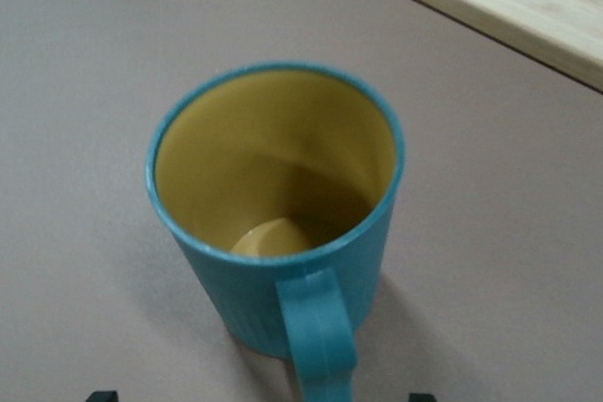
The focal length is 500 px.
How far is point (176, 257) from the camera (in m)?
0.252
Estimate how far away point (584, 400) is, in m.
0.199
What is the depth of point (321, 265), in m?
0.142
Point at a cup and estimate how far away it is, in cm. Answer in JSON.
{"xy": [270, 197], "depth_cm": 23.7}
